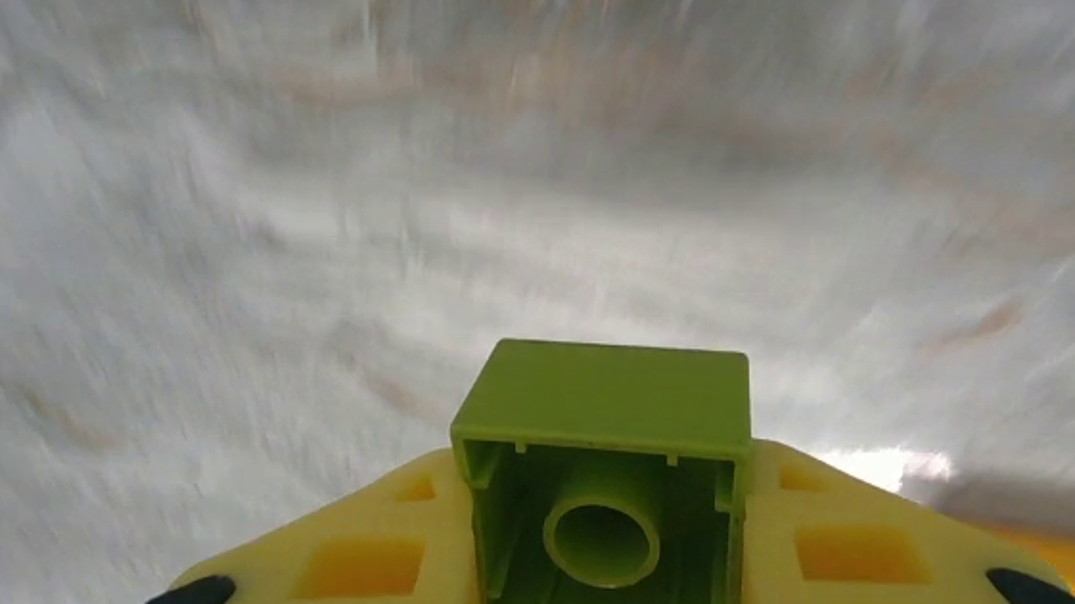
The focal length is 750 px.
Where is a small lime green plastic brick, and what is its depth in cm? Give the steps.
Pixel: (602, 455)
Edge pixels: (471, 490), (742, 512)
Size in the image = sqrt((742 - 471)**2 + (512 - 490)**2) = 272 px
Physical size ~ 2.9 cm
Depth = focal length * physical size / size in the image = 750 * 2.9 / 272 = 8.0 cm
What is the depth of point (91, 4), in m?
0.19
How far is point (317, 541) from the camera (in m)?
0.07
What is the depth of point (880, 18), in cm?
16.2
